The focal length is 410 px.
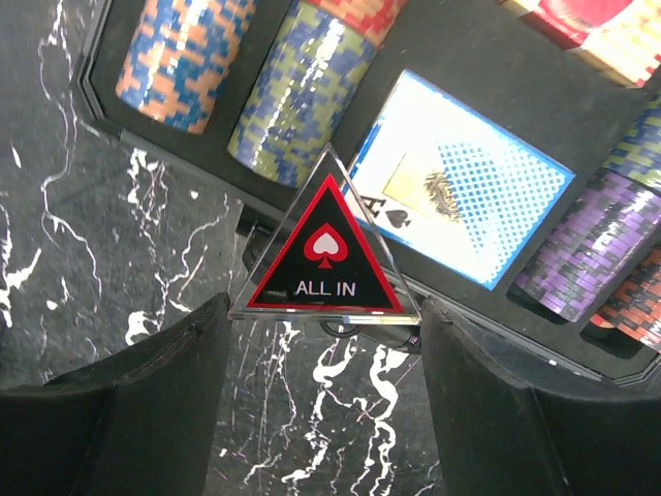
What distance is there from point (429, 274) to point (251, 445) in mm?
206

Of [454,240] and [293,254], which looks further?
[454,240]

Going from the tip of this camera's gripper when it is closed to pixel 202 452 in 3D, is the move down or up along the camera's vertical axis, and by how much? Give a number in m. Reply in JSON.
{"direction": "down", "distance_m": 0.036}

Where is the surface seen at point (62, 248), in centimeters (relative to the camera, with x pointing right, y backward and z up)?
(-16.8, -25.1, 0.2)

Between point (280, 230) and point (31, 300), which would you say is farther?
point (31, 300)

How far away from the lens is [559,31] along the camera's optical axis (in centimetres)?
16.1

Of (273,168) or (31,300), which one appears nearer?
(273,168)

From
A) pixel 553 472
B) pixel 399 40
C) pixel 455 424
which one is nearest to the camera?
pixel 553 472

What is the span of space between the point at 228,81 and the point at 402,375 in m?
0.221

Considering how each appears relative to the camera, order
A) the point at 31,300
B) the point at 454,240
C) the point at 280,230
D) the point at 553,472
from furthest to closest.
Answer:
the point at 31,300
the point at 454,240
the point at 280,230
the point at 553,472

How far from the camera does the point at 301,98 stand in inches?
6.27

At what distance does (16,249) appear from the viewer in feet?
0.823

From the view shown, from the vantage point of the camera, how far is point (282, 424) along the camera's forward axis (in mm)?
304

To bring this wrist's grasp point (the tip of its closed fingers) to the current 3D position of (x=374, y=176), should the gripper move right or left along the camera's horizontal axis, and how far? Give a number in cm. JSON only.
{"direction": "right", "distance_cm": 2.0}

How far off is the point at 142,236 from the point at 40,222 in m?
0.062

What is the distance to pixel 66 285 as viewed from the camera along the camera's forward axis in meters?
0.260

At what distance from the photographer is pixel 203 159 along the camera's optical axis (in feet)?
0.601

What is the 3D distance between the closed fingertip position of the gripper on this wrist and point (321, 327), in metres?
0.124

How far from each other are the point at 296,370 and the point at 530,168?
7.77 inches

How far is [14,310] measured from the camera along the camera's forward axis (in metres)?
0.266

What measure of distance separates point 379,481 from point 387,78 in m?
0.302

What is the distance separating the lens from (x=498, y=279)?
196 mm

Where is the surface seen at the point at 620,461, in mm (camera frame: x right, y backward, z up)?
(38, -52, -27)

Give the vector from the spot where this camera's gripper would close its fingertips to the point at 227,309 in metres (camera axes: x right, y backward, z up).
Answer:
(-0.034, 0.012, 0.000)

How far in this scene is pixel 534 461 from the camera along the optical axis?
0.067m

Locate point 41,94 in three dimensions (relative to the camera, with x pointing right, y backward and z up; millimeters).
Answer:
(-159, -220, 87)

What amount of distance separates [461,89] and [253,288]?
0.402ft
